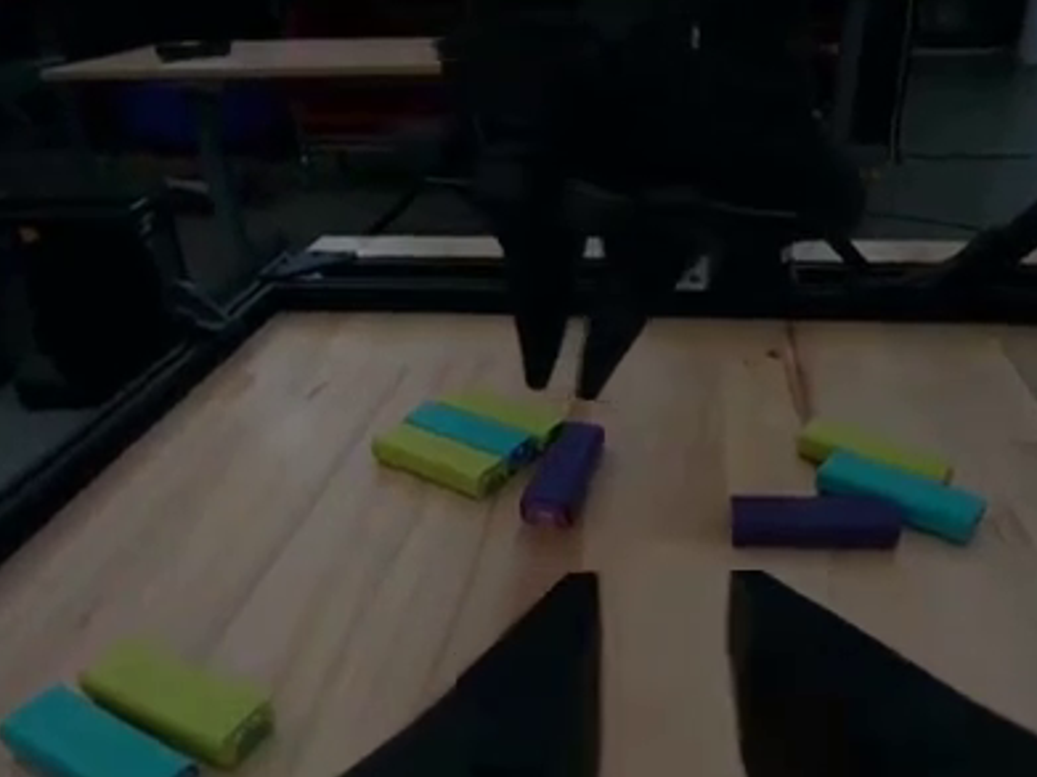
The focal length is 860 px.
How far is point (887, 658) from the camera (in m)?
0.079
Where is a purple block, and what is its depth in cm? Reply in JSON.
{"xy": [558, 491], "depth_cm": 41.8}
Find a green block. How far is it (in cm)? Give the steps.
Location: (192, 706)
Opposite edges: (162, 738), (190, 667)
Size in pixels = sqrt((190 - 162)^2 + (738 - 667)^2) = 76 px
True size ≈ 2.7 cm
Depth = focal length * true size / size in pixels = 860 * 2.7 / 76 = 30.6 cm
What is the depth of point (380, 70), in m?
2.563
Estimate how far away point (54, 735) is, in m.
0.297
